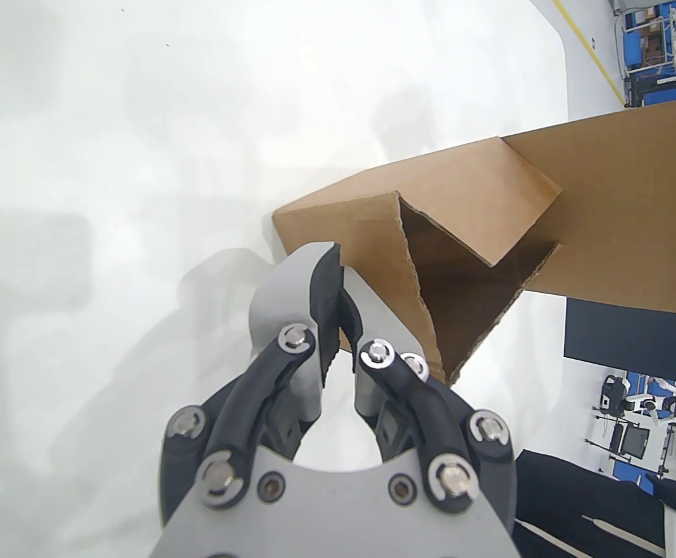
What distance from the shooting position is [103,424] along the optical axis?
11.6 cm

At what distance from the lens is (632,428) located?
14.026ft

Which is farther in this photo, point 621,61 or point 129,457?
point 621,61

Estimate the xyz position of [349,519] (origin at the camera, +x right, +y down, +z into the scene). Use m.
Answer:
(0.002, 0.044, 0.056)

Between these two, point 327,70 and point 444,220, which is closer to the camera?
point 444,220

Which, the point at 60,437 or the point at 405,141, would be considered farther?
the point at 405,141

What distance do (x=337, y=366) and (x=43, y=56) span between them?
0.641ft

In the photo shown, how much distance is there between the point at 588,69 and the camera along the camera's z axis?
3108mm

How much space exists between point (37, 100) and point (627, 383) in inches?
261.30

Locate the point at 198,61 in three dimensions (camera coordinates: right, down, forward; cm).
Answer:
(-6.1, -9.5, 12.9)

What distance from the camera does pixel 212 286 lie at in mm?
141

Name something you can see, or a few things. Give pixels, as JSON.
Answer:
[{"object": "carton", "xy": [612, 204]}]

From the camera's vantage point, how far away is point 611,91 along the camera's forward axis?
12.772 feet

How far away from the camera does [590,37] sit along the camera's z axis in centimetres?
312.8

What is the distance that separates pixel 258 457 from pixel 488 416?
0.058 meters

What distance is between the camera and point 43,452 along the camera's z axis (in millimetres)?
104

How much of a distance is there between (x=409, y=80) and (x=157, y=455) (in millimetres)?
271

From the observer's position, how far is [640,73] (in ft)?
14.993
